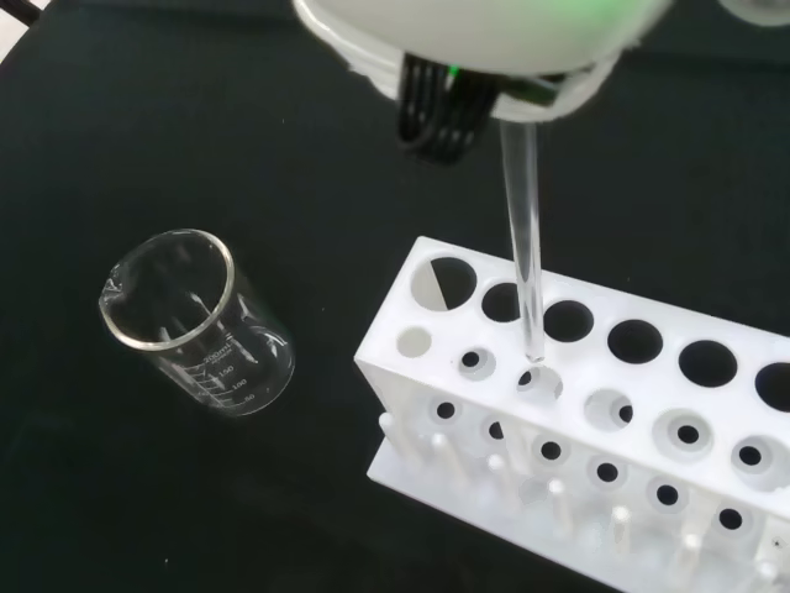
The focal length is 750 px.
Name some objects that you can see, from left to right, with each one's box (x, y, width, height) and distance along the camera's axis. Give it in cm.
1. clear glass beaker: [99, 230, 196, 186]; 42.2 cm
2. white test tube rack: [356, 238, 434, 355]; 29.2 cm

